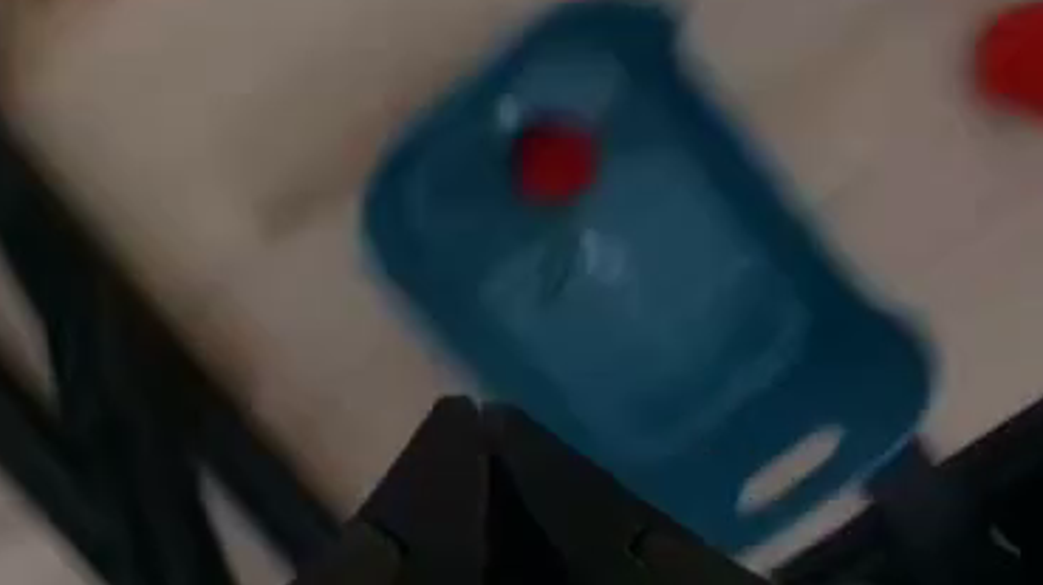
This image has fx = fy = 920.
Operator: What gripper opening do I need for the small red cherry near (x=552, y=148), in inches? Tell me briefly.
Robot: The small red cherry near (x=552, y=148) has a width of 1.0 in.
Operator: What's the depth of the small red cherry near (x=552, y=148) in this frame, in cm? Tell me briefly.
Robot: The small red cherry near (x=552, y=148) is at a depth of 28.6 cm.
